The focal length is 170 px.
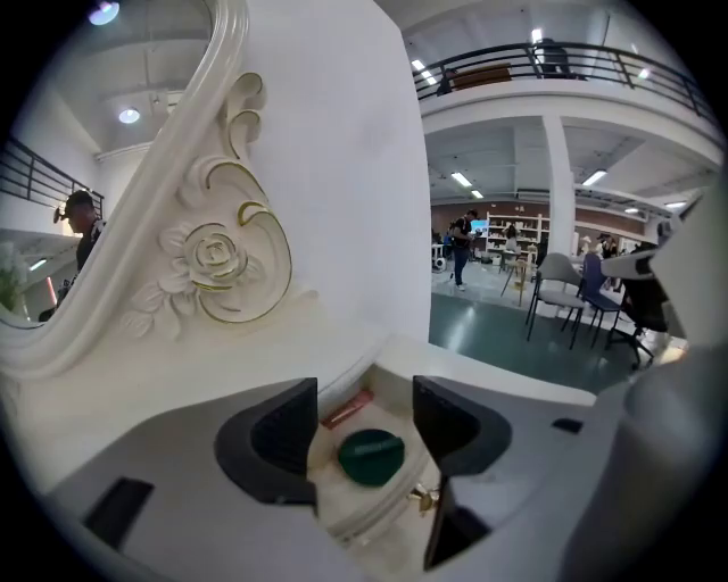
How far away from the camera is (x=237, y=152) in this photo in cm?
12.8

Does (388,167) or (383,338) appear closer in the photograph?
(383,338)

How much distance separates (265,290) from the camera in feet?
0.601

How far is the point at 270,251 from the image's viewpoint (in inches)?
7.09

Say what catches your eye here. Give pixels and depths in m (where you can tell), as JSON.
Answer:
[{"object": "green compact", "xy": [372, 455]}, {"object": "open vanity drawer", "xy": [355, 513]}, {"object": "reddish stick", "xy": [346, 409], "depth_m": 0.164}]

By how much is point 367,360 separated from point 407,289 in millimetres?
418

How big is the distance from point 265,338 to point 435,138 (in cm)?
320.4

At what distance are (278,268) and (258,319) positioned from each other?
6.6cm

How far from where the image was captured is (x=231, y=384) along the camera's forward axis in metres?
0.115

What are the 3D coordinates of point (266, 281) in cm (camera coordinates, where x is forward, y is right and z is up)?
(18.3, -11.6, 1.2)

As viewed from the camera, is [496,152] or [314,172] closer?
[314,172]

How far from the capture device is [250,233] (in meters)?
0.162

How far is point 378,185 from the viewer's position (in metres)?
0.356

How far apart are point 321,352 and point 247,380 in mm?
71

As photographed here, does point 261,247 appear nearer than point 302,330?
Yes

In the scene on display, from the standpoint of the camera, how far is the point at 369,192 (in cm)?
33.7

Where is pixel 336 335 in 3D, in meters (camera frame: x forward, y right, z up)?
(0.180, -0.032, -0.048)

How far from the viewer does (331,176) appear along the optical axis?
10.27 inches
